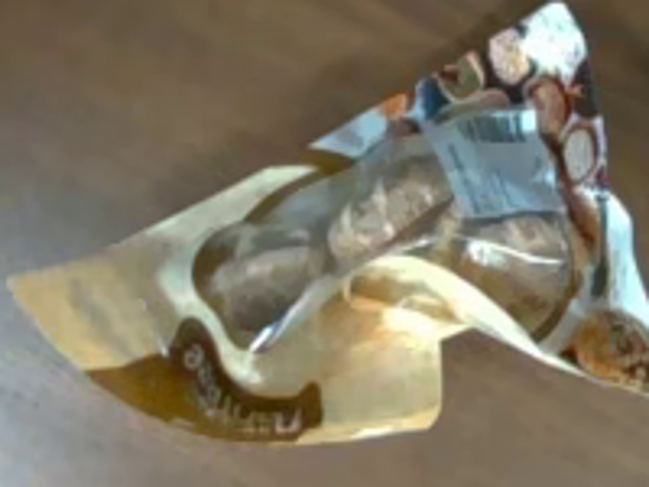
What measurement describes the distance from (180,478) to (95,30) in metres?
0.172

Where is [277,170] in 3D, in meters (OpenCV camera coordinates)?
(-0.016, -0.026, 0.387)

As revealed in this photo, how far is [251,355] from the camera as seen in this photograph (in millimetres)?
353

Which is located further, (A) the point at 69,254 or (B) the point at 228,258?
(A) the point at 69,254

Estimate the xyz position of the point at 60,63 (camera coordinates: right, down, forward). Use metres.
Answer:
(-0.097, -0.067, 0.410)

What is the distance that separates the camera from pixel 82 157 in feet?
1.348

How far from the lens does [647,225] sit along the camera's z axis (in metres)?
0.371

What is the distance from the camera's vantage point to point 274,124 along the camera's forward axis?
1.296 ft

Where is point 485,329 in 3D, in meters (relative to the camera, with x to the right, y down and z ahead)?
(0.054, 0.029, 0.349)

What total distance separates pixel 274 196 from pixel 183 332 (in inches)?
2.29

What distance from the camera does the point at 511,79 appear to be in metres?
0.369

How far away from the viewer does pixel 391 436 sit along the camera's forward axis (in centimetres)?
39.5

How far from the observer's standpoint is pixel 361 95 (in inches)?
15.26

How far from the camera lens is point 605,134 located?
1.217ft

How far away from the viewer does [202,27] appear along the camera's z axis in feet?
1.305

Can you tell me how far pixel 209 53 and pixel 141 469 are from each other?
160 mm

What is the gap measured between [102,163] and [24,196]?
0.110ft

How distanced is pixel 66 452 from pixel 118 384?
0.259 feet

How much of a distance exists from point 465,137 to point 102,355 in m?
0.143

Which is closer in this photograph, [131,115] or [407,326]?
[407,326]
